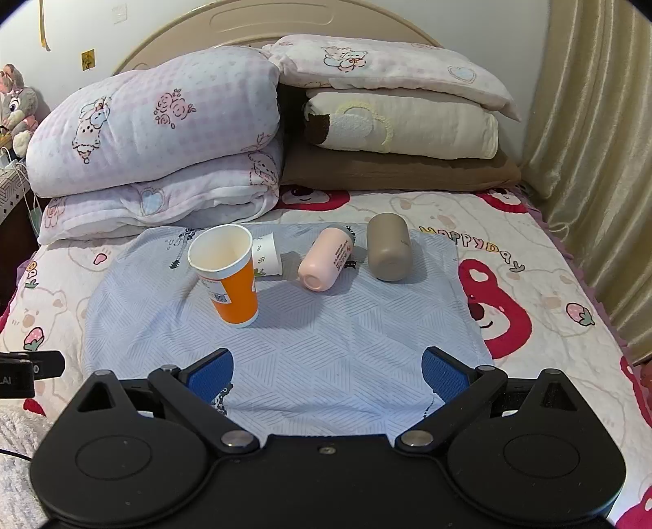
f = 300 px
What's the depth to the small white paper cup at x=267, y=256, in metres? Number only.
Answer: 0.468
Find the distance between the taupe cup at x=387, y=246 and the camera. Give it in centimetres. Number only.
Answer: 46.9
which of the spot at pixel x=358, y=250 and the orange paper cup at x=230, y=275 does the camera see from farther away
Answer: spot at pixel x=358, y=250
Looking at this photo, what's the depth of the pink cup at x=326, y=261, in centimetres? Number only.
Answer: 46.0
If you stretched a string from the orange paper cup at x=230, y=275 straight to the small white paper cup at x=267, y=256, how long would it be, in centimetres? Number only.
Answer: 12.6
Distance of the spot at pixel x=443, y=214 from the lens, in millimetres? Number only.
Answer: 679
